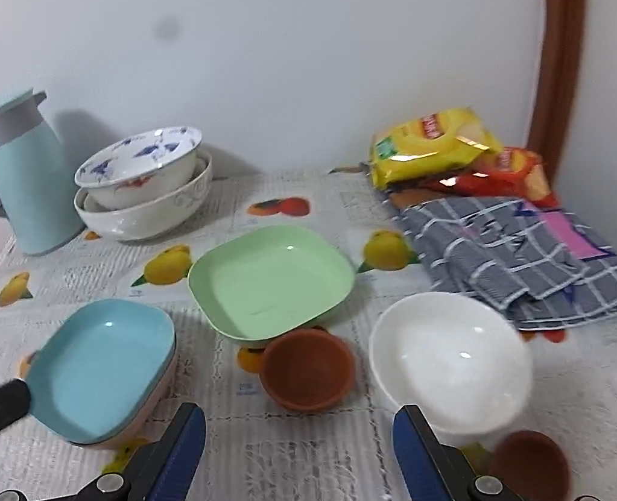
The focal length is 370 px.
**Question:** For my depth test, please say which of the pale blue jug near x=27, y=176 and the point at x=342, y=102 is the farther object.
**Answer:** the point at x=342, y=102

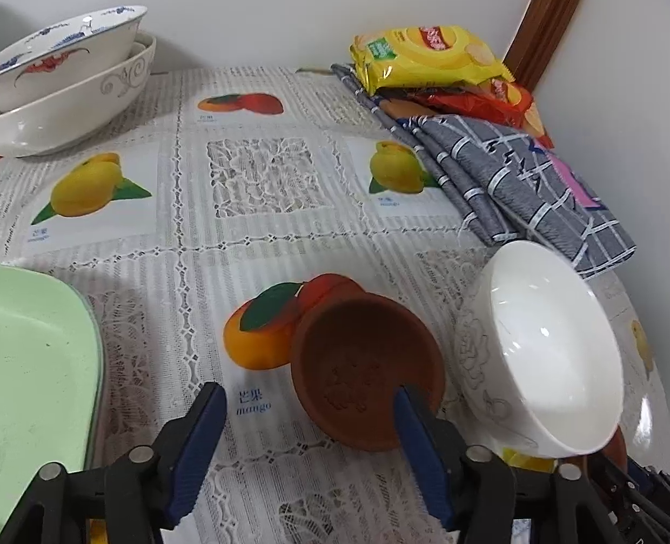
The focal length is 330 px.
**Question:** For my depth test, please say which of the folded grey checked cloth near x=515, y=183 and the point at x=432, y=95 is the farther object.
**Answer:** the point at x=432, y=95

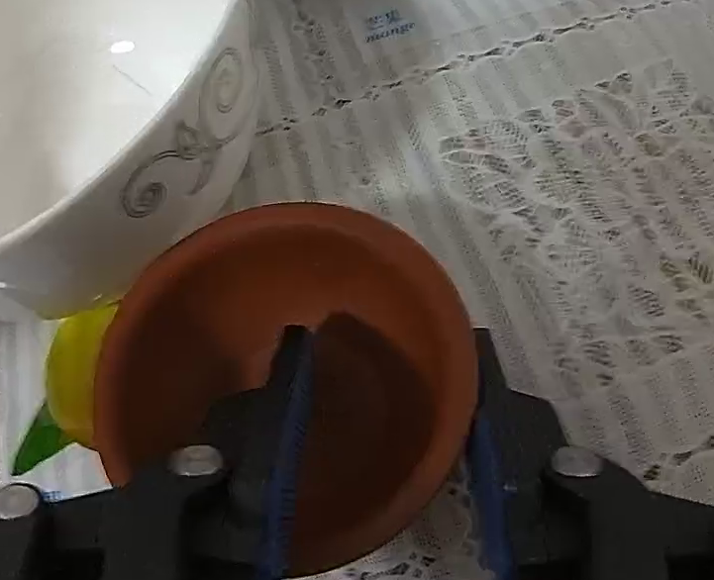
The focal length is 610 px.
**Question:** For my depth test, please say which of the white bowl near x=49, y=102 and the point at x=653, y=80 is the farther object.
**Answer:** the white bowl near x=49, y=102

